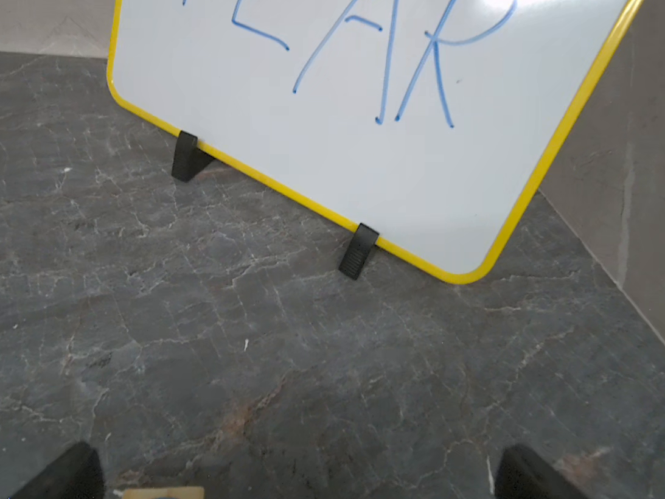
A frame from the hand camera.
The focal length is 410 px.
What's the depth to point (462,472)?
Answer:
0.197 m
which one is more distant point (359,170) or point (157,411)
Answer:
point (359,170)
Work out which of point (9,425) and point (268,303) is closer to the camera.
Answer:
point (9,425)
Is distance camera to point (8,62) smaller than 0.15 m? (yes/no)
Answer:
no
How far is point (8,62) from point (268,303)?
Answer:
0.321 m
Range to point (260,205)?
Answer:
0.281 m
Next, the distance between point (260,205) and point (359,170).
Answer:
0.077 m
